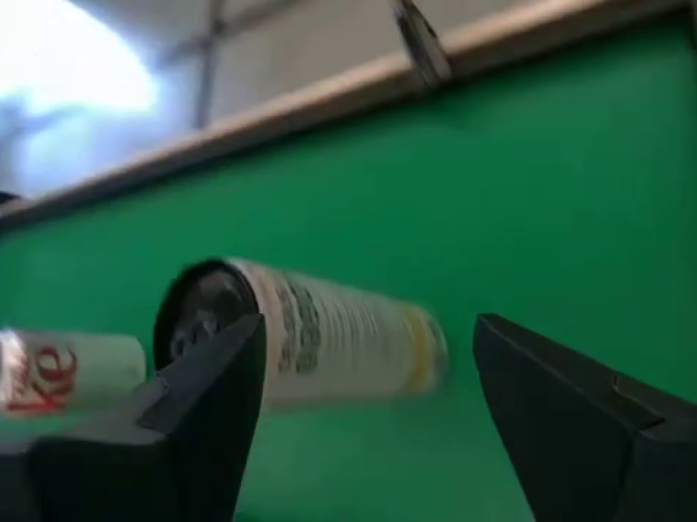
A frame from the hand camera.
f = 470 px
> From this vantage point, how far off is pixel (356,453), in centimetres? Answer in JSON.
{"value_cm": 27.9}
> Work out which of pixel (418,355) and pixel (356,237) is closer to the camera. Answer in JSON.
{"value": "pixel (418,355)"}
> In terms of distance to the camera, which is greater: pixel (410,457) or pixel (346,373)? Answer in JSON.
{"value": "pixel (410,457)"}
